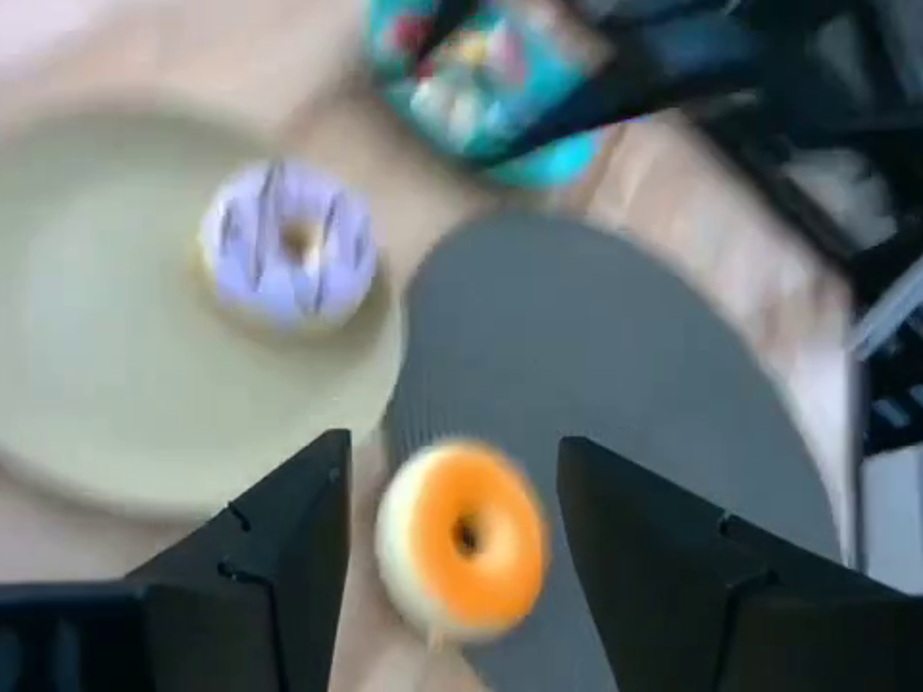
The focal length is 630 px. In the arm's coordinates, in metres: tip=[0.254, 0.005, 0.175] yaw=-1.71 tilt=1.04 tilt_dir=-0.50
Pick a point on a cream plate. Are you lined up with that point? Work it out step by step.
Cream plate: pixel (39, 366)
Going straight down, the gripper lands at: (201, 625)
Error right in the image ≈ -0.081 m
Error up in the image ≈ 0.087 m
Image right, in the arm's axes = (cos(yaw), sin(yaw)) = (cos(-1.71), sin(-1.71)) = (-0.139, -0.990)
Image up, in the arm's axes = (-sin(yaw), cos(yaw)) = (0.990, -0.139)
Move = error right × image right + error up × image up = -0.081 × (-0.139, -0.990) + 0.087 × (0.990, -0.139) = (0.097, 0.068) m
New position = tip + move = (0.254, 0.005) + (0.097, 0.068) = (0.351, 0.073) m
Distance to move = √(0.097² + 0.068²) = 0.118 m
Lined up (within 0.02 m)? 0.118 ≥ 0.02, so no
